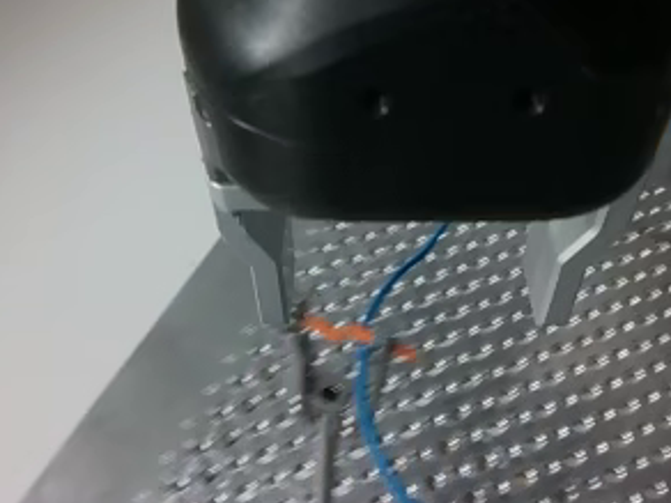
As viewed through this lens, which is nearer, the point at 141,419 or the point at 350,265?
the point at 141,419

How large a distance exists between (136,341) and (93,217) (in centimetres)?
10.1

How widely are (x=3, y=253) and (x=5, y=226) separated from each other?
0.023 meters

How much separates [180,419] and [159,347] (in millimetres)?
45

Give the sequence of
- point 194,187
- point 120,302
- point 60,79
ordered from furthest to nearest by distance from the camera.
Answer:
point 60,79 → point 194,187 → point 120,302

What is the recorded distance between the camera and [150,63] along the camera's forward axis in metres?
0.544

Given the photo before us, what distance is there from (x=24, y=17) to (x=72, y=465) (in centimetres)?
40.0

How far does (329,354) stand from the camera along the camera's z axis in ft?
1.249

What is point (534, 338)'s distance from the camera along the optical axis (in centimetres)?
39.1

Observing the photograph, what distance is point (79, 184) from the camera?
1.504ft

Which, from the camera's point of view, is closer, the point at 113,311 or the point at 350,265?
the point at 113,311

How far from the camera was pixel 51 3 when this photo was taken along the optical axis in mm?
594

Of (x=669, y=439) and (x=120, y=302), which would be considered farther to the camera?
(x=120, y=302)

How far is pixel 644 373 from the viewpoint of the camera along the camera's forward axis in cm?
37.5

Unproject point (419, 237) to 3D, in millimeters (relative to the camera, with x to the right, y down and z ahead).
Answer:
(52, -9, 434)

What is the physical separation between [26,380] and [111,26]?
0.325m

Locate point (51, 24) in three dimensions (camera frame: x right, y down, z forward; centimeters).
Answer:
(-22.7, -18.2, 57.4)

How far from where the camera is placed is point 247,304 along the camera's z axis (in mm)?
400

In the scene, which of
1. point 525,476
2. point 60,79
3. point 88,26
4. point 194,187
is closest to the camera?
point 525,476

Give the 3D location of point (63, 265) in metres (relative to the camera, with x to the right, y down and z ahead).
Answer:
(-0.159, 0.008, 0.416)

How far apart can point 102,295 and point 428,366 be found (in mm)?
189

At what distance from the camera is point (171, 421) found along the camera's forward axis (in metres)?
0.352

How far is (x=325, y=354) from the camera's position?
0.380 metres
